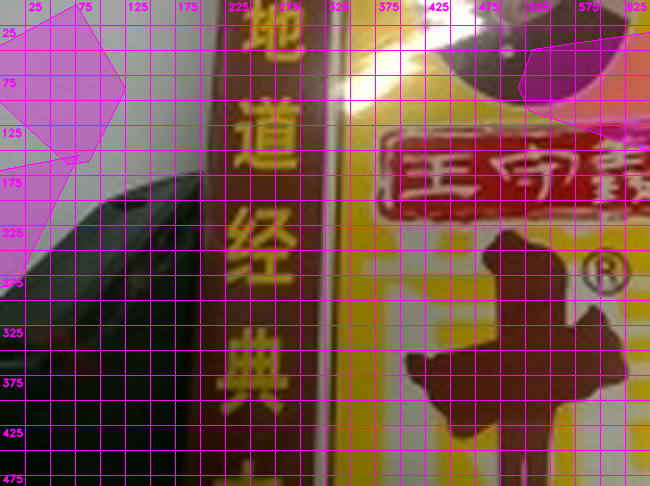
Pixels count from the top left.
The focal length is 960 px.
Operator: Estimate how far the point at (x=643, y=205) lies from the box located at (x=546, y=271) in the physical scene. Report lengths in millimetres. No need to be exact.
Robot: 11
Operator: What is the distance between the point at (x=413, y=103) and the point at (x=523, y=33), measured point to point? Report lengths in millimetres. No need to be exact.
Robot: 13
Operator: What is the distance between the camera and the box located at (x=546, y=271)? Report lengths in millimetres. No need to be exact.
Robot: 80
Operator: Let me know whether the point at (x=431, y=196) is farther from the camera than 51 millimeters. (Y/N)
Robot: Y.
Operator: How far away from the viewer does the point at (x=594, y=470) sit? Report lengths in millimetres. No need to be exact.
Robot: 74
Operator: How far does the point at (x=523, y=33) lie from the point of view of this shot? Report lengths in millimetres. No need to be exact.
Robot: 88
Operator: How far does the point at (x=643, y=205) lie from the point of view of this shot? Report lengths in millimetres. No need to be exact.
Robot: 81
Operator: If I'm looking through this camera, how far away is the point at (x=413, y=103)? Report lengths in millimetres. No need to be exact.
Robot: 87
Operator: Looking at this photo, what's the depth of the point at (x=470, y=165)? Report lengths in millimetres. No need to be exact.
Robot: 84
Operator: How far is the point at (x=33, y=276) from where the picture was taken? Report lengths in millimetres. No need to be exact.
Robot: 73
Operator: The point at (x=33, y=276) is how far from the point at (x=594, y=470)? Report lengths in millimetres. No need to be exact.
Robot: 45
